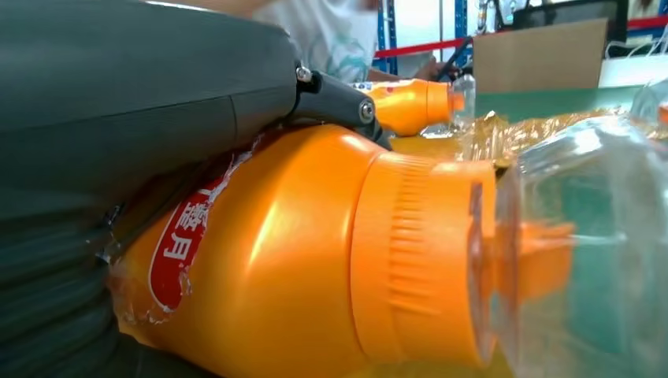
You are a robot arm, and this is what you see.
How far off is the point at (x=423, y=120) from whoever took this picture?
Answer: About 45 centimetres
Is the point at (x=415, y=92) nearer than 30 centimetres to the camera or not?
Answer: No
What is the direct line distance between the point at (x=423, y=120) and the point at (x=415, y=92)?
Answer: About 4 centimetres
